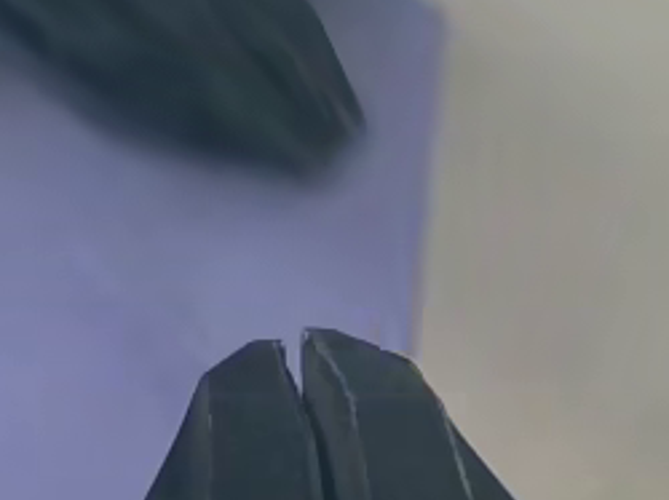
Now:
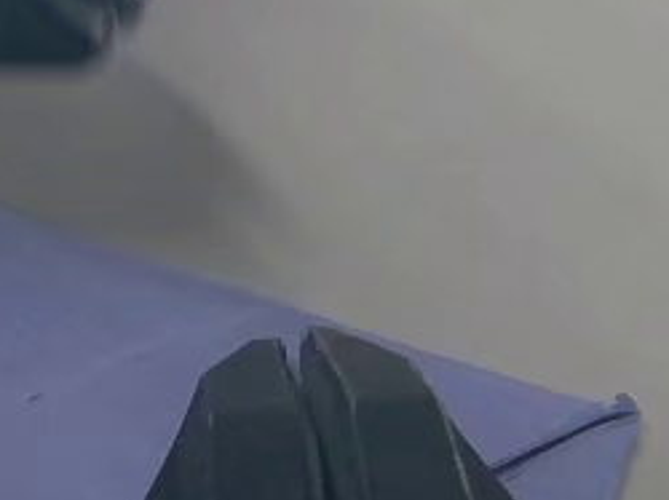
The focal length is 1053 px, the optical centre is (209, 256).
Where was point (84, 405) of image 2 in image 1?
[231, 232]
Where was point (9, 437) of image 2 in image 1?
[180, 259]
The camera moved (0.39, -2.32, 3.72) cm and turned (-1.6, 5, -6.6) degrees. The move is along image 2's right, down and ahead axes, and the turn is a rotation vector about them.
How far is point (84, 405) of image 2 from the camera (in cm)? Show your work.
Same point in image 1: (231, 232)
Lens distortion: small
With the camera's turn undone = (231, 232) rotated by (1.6, -5, 6.6) degrees = (143, 200)
Parallax in y = 200 - 405 = -205 px
Pixels from centre = 200 - 256 = -56 px
Depth = (focal length * move down - pixels from centre * move ahead) / parallax = (1053 * (-2.32) - (-56) * 3.72) / (-205) = (-2442.96 - (-208.32)) / (-205) = -2234.64 / (-205) = 10.9 cm
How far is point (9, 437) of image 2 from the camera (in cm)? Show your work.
Same point in image 1: (180, 259)
Lens distortion: small
With the camera's turn undone = (180, 259) rotated by (1.6, -5, 6.6) degrees = (89, 221)
Parallax in y = 221 - 437 = -216 px
Pixels from centre = 221 - 256 = -35 px
Depth = (focal length * move down - pixels from centre * move ahead) / parallax = (1053 * (-2.32) - (-35) * 3.72) / (-216) = (-2442.96 - (-130.2)) / (-216) = -2312.76 / (-216) = 10.7 cm
